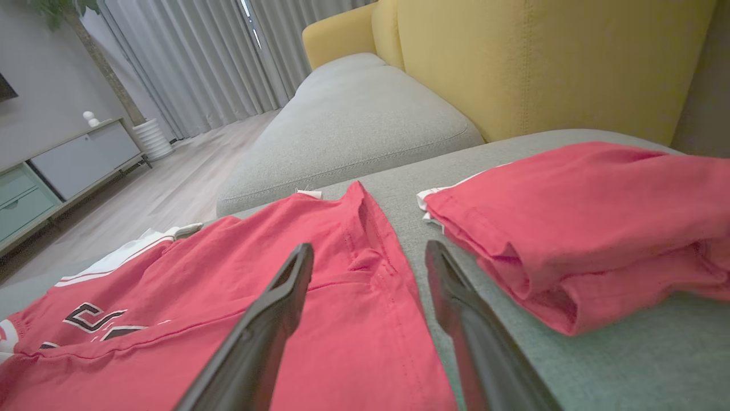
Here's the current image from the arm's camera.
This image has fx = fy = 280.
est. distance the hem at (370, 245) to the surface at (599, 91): 452 mm
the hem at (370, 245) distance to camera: 215 mm
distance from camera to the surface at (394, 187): 306 mm
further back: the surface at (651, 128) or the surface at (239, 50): the surface at (239, 50)
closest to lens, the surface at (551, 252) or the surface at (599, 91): the surface at (551, 252)
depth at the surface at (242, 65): 3127 mm
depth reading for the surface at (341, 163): 510 mm
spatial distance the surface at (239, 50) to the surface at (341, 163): 3406 mm
